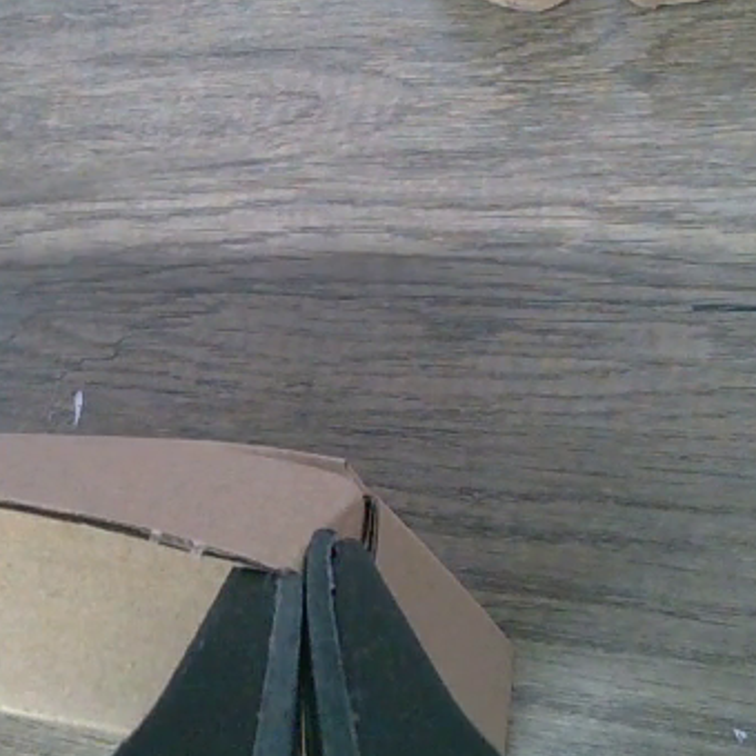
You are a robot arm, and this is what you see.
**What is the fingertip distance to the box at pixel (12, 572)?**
Distance is 43 mm.

